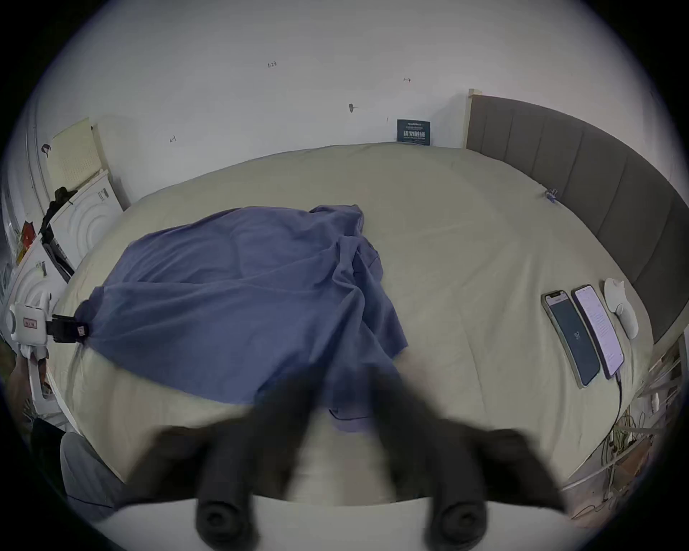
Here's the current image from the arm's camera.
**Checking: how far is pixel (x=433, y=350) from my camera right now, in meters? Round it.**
about 0.18 m

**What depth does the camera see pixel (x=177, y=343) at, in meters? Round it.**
about 0.17 m

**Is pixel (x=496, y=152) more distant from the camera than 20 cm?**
yes

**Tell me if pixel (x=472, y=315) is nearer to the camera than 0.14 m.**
no

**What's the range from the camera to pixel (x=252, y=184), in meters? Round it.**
about 0.51 m

